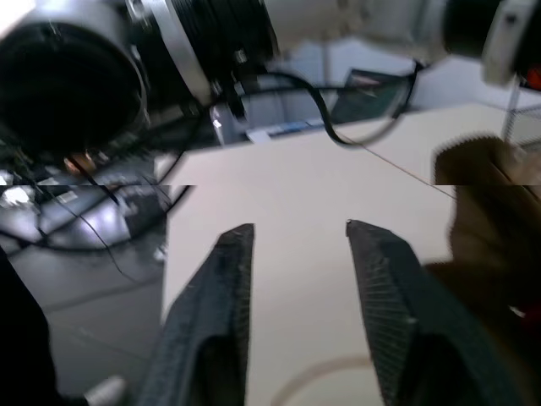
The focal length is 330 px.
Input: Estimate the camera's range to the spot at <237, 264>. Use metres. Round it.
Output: Around 0.07 metres.
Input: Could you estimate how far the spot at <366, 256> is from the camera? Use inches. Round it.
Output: Around 3 inches.
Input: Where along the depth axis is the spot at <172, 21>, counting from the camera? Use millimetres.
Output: Around 160 millimetres.
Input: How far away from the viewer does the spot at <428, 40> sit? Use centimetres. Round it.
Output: Around 19 centimetres.
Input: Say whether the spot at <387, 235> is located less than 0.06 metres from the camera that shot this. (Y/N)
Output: N.
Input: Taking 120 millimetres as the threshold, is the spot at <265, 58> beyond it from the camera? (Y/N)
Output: Y.
